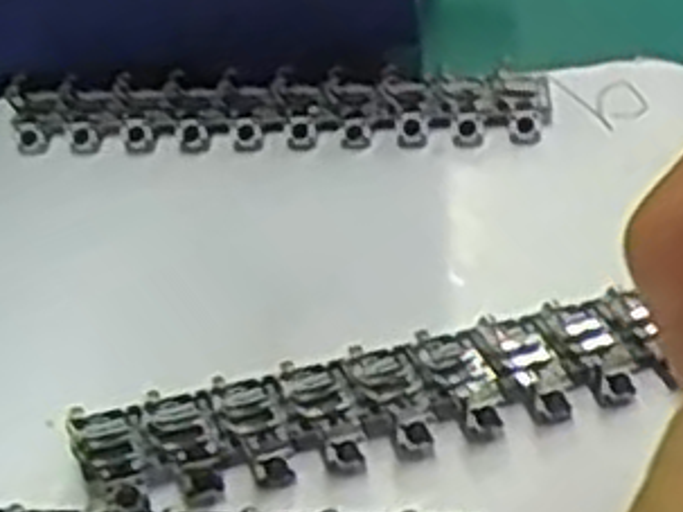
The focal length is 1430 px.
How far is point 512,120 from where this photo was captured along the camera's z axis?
0.922 feet

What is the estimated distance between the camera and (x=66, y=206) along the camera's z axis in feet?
0.955

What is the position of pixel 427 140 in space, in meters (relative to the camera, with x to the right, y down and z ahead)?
(0.017, -0.023, 0.281)

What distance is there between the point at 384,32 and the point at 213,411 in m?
0.108

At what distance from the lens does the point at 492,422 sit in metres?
0.218

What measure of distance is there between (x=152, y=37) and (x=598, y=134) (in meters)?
0.093

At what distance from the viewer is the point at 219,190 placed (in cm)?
28.6

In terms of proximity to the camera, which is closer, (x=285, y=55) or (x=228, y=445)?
(x=228, y=445)

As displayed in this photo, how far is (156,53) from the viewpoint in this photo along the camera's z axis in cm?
29.5

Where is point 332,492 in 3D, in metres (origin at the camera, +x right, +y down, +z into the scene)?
(-0.001, 0.035, 0.210)

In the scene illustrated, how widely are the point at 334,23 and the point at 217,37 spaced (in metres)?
0.025

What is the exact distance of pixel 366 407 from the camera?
220 millimetres

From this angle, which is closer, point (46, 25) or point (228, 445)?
point (228, 445)

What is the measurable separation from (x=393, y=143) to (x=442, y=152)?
0.010 metres

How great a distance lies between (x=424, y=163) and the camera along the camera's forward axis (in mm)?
280

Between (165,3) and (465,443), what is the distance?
120mm

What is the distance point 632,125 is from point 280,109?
2.74 inches

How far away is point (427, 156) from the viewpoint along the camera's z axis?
0.280 meters

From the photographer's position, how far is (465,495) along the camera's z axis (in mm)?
208

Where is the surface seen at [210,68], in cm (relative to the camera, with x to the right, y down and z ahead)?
(-2.7, -3.9, 29.6)
